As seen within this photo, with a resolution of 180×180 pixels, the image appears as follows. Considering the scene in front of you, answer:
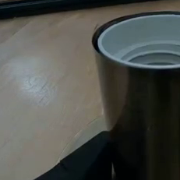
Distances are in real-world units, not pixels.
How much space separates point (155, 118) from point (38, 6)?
409mm

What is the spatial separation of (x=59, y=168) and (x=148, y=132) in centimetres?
2.8

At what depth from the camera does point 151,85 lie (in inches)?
2.66

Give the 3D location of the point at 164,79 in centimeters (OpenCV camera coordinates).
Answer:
(2.0, -0.3, 6.6)

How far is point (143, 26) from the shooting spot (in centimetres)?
9.3

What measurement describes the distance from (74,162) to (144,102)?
27mm

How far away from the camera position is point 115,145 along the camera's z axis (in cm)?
8.7

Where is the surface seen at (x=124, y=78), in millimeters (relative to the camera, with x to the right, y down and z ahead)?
(10, -3, 71)

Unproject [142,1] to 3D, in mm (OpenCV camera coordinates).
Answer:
(86, -146, 410)

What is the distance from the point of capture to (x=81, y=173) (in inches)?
2.70

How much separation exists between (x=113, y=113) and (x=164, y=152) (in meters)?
0.02

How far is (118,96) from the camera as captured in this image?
0.250ft

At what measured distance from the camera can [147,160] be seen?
8.0cm

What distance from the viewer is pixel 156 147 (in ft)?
0.25

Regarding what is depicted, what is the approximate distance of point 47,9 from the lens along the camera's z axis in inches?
17.32

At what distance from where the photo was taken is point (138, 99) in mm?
72

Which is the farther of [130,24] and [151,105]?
[130,24]
